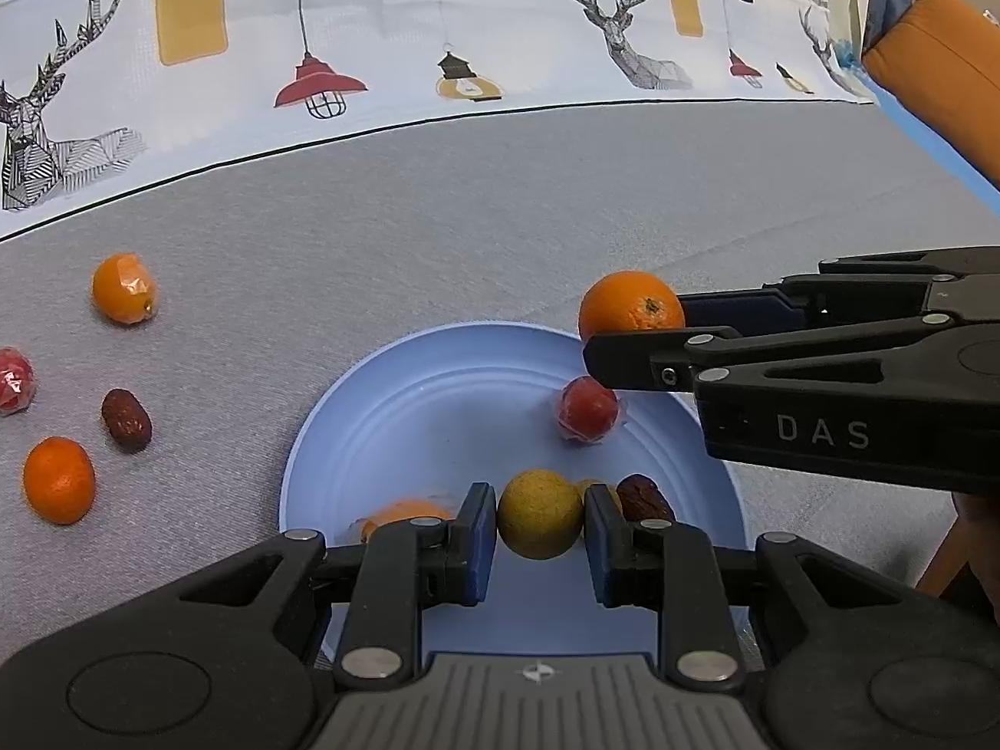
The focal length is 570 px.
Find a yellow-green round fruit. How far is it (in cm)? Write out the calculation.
Pixel: (541, 516)
Edges: (529, 557), (551, 471)
Apparent size = sqrt((551 - 529)**2 + (557 - 471)**2) = 89 px
Real size ~ 2.3 cm
Depth = focal length * real size / apparent size = 570 * 2.3 / 89 = 14.7 cm
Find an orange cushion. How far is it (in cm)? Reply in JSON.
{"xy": [958, 73], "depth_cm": 96.5}
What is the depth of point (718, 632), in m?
0.067
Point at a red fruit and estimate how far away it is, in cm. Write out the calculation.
Pixel: (587, 412)
Edges: (560, 395), (611, 428)
Apparent size = sqrt((611 - 560)**2 + (428 - 395)**2) = 61 px
Real size ~ 2.8 cm
Depth = focal length * real size / apparent size = 570 * 2.8 / 61 = 26.2 cm
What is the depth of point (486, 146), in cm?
42.7
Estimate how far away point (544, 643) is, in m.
0.209
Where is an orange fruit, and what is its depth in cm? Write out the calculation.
Pixel: (626, 301)
Edges: (580, 308), (676, 296)
Apparent size = sqrt((676 - 580)**2 + (308 - 296)**2) = 97 px
Real size ~ 3.4 cm
Depth = focal length * real size / apparent size = 570 * 3.4 / 97 = 20.0 cm
